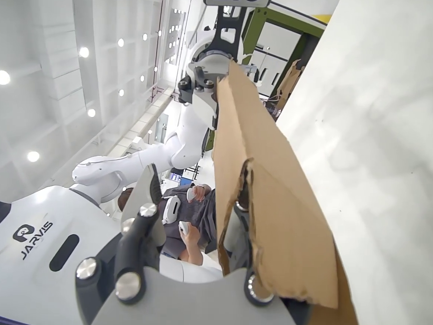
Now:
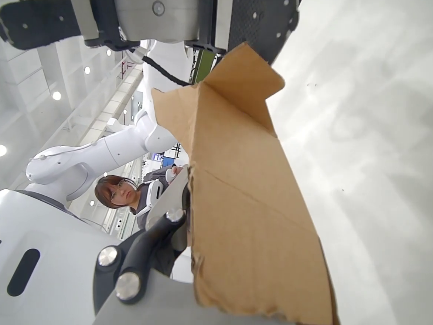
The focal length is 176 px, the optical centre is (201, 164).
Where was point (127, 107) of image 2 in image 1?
[153, 127]
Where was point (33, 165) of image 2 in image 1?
[79, 169]
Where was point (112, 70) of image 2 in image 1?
[143, 94]
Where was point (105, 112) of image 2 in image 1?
[132, 130]
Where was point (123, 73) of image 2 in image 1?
[153, 97]
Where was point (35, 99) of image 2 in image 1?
[72, 114]
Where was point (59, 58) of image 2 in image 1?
[98, 80]
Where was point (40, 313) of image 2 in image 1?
[71, 291]
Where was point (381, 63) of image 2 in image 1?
[372, 108]
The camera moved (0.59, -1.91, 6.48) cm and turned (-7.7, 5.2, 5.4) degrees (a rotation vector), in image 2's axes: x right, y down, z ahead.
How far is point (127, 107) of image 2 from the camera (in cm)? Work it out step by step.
In image 1: (153, 127)
Lens distortion: small
With the camera's turn undone = (153, 127) rotated by (7.7, -5.2, -5.4) degrees = (128, 106)
Disparity in x = 128 - 127 = 1 px, too small to triangulate
Depth by eye ≈ 604.6 cm
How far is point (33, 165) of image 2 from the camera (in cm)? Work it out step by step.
In image 1: (79, 169)
Lens distortion: too large to triangulate
Depth by eye ≈ 40.2 cm
